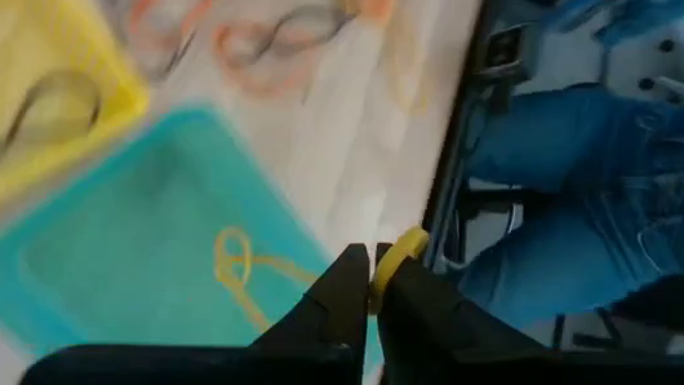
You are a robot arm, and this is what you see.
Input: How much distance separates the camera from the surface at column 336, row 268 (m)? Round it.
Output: Roughly 0.09 m.
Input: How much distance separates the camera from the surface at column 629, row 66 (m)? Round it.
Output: Roughly 2.24 m.
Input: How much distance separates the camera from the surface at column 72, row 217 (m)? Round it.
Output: Roughly 0.22 m.
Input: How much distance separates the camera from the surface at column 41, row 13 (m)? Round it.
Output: Roughly 0.20 m.
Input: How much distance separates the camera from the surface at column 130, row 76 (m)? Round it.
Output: Roughly 0.19 m.
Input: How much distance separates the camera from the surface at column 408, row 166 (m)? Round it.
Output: Roughly 0.36 m.
